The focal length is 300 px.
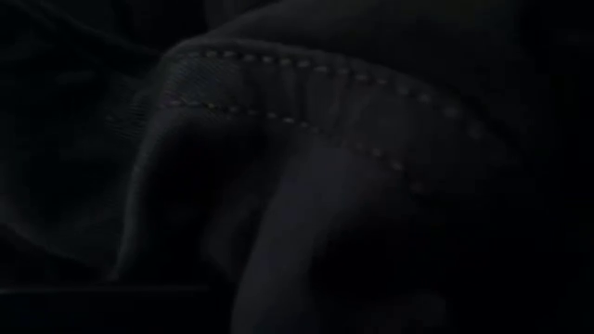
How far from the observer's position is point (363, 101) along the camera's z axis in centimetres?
6.2

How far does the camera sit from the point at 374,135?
2.42 inches

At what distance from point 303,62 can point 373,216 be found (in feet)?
0.117

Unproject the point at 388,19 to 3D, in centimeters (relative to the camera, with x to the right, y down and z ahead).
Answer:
(2.0, -3.2, 6.4)

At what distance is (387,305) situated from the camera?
0.062 metres

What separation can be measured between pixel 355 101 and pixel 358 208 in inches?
0.87

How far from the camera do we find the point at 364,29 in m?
0.064

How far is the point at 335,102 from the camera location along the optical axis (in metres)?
0.064

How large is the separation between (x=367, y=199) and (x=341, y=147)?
0.49 inches

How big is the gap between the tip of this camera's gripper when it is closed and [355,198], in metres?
0.050

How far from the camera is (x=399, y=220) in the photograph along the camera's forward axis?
2.38 inches

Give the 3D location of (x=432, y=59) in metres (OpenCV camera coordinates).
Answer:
(0.029, -0.023, 0.062)

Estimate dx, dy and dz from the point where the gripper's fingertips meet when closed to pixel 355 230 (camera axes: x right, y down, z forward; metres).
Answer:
(0.002, -0.006, -0.049)

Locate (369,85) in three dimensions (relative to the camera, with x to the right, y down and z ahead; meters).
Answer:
(0.015, -0.017, 0.062)

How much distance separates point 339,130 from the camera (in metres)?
0.064

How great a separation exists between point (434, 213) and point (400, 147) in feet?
0.049

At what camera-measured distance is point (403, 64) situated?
0.062m

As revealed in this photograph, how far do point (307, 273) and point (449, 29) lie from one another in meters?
0.059

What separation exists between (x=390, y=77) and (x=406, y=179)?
0.069 ft

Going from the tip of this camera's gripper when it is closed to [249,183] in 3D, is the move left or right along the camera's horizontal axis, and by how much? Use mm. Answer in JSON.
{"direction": "left", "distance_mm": 22}

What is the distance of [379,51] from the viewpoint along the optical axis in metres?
0.063
